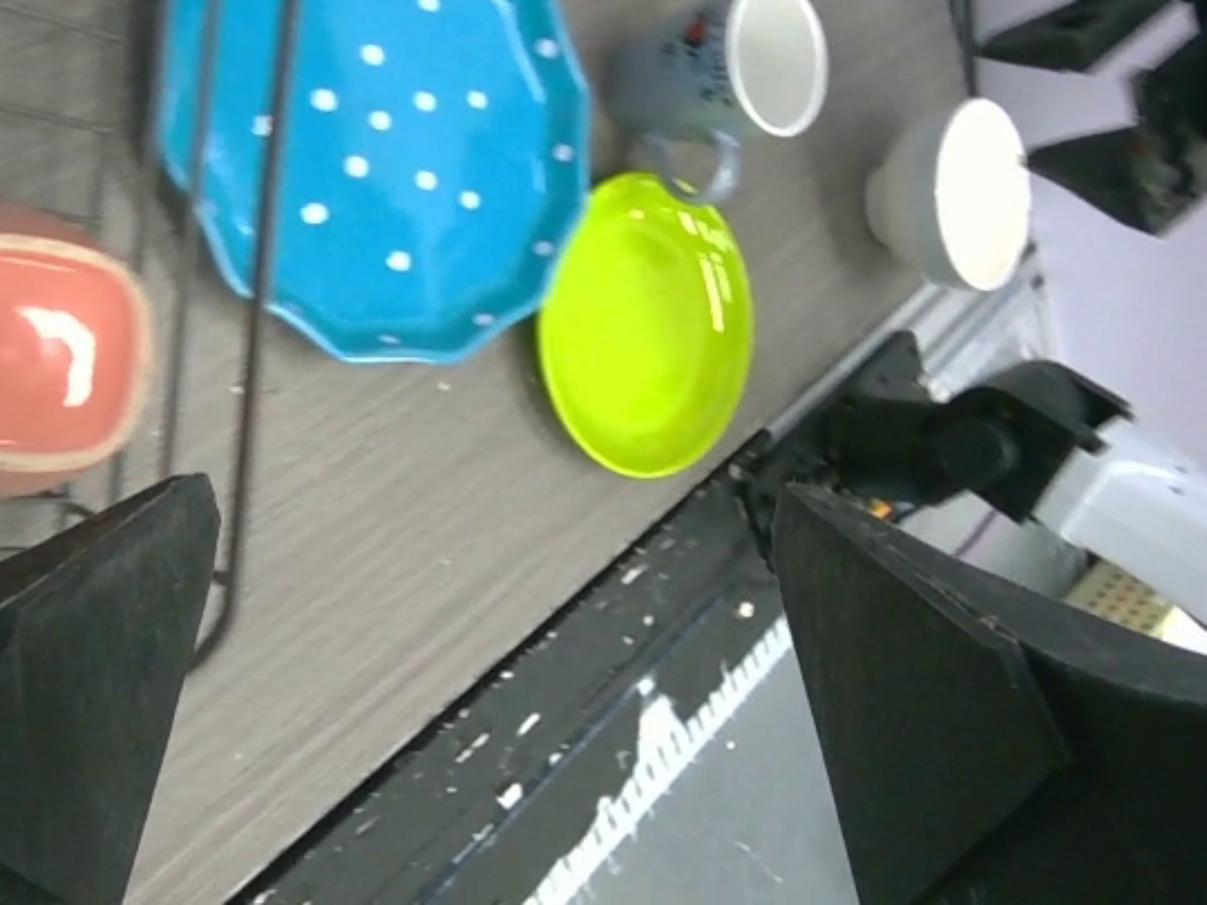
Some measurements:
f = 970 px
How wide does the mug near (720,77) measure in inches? 2.6 inches
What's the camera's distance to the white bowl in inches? 23.0 inches
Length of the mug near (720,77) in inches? 3.8 inches
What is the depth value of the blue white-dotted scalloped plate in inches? 16.2 inches
